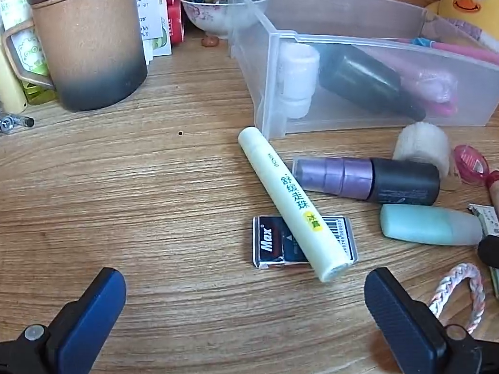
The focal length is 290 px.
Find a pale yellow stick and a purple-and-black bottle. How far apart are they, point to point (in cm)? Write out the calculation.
Pale yellow stick: at (291, 209), depth ≈ 13.2 cm
Purple-and-black bottle: at (370, 178), depth ≈ 14.8 cm
Offset in the image plane ≈ 4.8 cm
Depth offset = 14.8 - 13.2 = 1.6 cm
Total distance = √(offset in the image plane² + depth offset²) = √(4.8² + 1.6²) = 5.1 cm
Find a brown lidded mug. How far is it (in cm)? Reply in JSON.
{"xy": [86, 38], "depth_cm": 16.8}
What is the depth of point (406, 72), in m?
0.165
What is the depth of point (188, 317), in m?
0.120
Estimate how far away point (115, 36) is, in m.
0.182
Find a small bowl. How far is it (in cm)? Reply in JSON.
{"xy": [210, 14], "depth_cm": 26.8}
